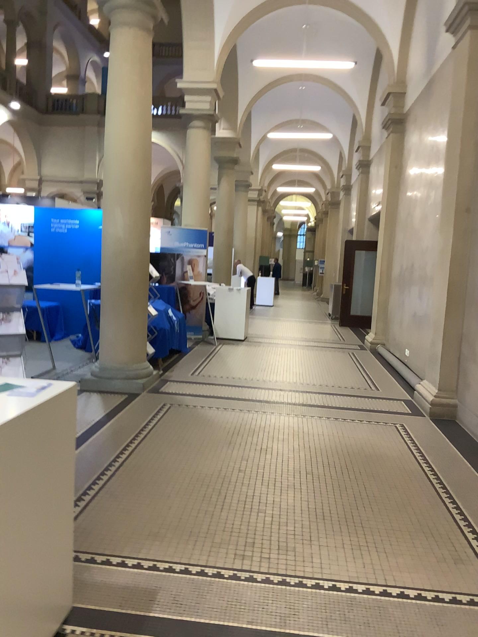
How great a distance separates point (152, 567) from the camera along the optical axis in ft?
8.44

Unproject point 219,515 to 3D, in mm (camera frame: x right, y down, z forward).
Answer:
(-112, 1208, 3152)

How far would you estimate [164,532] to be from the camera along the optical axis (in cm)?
291

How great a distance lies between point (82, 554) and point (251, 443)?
200 centimetres

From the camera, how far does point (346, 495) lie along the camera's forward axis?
3504 millimetres

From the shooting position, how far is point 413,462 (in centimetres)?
409

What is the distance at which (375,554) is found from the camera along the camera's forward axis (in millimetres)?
2805

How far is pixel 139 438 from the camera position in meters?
4.37

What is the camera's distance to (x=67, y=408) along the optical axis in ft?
6.63

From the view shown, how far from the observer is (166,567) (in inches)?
102

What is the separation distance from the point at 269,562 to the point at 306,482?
1.04 metres

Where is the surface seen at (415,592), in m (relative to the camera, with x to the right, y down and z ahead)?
(0.84, 1.32, 2.50)

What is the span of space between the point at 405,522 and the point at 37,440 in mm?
2308

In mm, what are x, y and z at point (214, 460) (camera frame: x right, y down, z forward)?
(-180, 1123, 4008)

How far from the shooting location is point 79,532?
2.82 metres
